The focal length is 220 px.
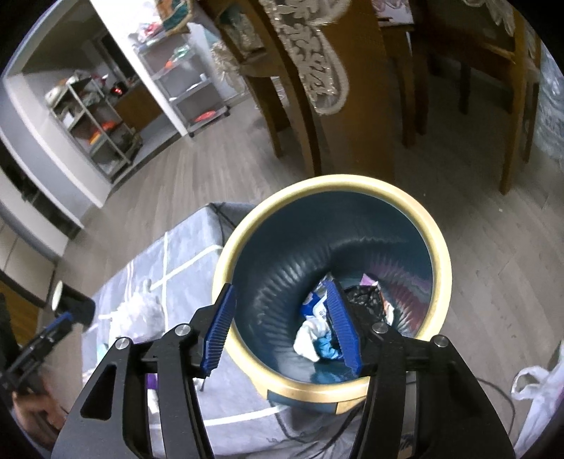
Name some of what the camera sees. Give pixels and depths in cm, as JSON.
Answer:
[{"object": "mat", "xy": [183, 254], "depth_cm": 34.9}, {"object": "white tissue", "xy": [310, 335], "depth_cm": 33.6}, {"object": "black patterned wrapper", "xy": [363, 296], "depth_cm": 33.2}, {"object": "blue-white wrapper", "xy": [313, 307], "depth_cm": 41.9}, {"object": "dark teal bin", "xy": [338, 182], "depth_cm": 26.8}, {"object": "crumpled white bag", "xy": [140, 311], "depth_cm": 25.8}]

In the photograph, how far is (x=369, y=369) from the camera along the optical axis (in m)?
0.06

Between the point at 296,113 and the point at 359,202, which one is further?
the point at 296,113

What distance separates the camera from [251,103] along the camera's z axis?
1.35 m

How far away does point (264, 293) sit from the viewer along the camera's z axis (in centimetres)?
32.8

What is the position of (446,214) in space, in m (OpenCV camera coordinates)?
(0.425, -0.050, 0.445)

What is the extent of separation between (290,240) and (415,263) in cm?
18.5

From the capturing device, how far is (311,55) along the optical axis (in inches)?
8.43

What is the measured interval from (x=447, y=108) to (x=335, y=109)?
2.919ft

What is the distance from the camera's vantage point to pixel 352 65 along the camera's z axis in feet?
0.64

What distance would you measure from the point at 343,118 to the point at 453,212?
414 mm

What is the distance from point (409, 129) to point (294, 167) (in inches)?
16.90

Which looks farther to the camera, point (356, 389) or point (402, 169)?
point (402, 169)

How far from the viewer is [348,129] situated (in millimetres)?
282

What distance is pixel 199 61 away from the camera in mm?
1108

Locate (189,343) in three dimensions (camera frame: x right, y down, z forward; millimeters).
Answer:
(-35, 41, 68)

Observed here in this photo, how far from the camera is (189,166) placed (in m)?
1.10
